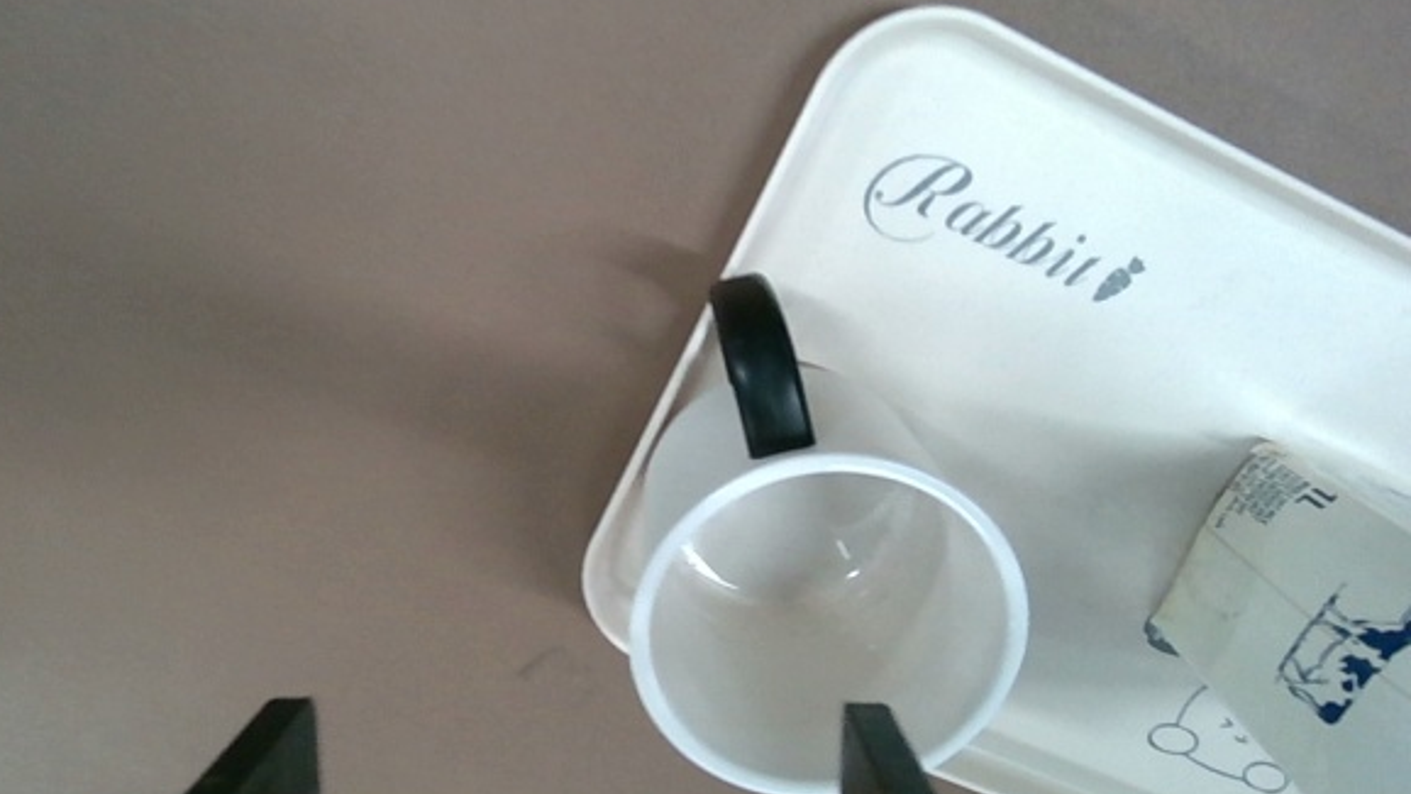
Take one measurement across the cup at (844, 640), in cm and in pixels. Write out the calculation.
Real span ~ 11.4 cm
Opposite edges: (655, 447), (954, 752)
Span in the image = sqrt((954 - 655)**2 + (752 - 447)**2) = 427 px
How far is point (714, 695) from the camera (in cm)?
26.0
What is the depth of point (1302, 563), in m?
0.263
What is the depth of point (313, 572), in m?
0.319
